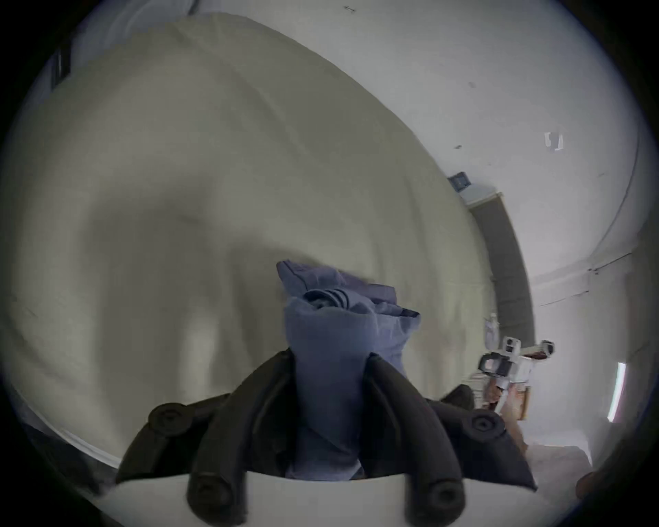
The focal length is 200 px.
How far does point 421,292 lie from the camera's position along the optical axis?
0.35 meters

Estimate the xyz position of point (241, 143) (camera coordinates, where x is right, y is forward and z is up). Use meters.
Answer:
(-0.104, 0.185, 0.142)

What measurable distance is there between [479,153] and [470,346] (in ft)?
3.90

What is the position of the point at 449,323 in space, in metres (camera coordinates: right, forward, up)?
(0.310, 0.429, -0.152)

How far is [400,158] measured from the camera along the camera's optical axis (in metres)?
0.51

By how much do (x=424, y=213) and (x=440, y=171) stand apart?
85.4 centimetres

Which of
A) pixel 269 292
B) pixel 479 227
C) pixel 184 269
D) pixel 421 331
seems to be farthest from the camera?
pixel 479 227

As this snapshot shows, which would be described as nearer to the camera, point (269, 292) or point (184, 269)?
point (184, 269)

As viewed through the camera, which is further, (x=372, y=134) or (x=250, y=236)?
(x=372, y=134)

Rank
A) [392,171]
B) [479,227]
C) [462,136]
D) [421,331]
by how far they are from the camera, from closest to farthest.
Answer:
1. [421,331]
2. [392,171]
3. [462,136]
4. [479,227]

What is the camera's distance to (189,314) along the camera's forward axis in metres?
0.12

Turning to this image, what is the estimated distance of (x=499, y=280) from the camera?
39.27 inches

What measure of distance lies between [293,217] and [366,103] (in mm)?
638

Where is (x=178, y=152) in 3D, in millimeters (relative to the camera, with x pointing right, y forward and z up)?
(-153, 135, 112)

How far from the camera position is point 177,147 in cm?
13.5

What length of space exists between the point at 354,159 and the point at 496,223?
1.44m

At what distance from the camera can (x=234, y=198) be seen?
0.556 ft

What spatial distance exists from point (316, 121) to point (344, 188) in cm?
15.0

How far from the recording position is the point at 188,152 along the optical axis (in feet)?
0.47

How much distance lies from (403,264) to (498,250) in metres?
1.29

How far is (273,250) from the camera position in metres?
0.18

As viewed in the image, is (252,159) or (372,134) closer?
(252,159)

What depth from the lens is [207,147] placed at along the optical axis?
15.8 centimetres
